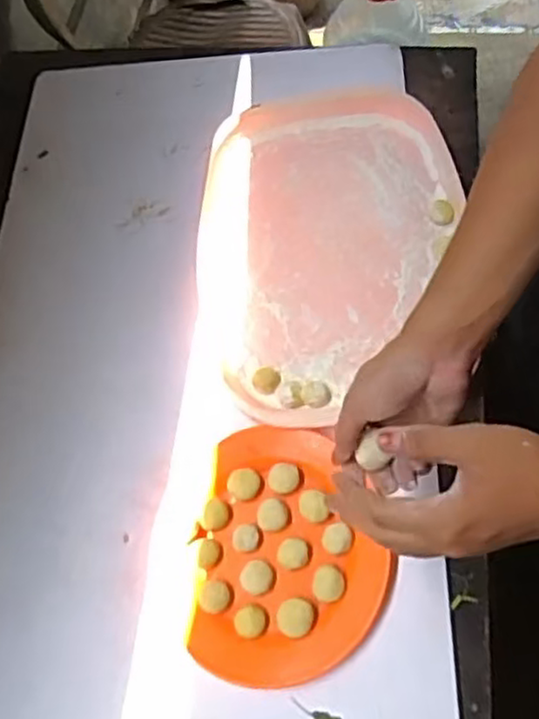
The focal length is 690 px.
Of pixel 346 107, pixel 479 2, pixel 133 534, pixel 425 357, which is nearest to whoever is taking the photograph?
pixel 425 357

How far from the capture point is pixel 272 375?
2.473 feet

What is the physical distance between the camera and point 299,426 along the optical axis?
0.72 m

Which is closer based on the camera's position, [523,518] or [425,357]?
[523,518]

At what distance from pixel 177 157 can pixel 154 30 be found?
0.72 m

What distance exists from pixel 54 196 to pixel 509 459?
68.7 centimetres

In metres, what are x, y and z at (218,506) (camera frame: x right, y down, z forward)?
(-0.048, 0.139, 0.716)

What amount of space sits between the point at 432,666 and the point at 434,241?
0.42 meters

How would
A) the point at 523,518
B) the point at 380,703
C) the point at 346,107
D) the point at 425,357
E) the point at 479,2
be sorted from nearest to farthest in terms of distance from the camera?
the point at 523,518
the point at 425,357
the point at 380,703
the point at 346,107
the point at 479,2

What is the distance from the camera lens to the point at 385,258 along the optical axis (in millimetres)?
770

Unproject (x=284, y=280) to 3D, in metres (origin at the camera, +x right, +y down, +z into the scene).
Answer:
(0.018, -0.091, 0.777)

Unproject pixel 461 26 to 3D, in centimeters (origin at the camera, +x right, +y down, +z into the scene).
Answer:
(58.2, -100.4, 192.3)

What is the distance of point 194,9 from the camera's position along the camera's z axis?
1424mm

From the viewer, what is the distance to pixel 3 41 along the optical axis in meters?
0.99

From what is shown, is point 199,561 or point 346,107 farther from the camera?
point 346,107

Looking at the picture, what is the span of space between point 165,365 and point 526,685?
0.96 meters

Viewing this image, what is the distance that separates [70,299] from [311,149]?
13.82 inches

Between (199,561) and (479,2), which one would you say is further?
(479,2)

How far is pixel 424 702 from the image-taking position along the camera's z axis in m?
0.65

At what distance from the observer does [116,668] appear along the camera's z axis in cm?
70.5

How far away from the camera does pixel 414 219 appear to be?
786 mm

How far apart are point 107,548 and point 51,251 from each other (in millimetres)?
363

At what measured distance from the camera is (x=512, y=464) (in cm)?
43.3
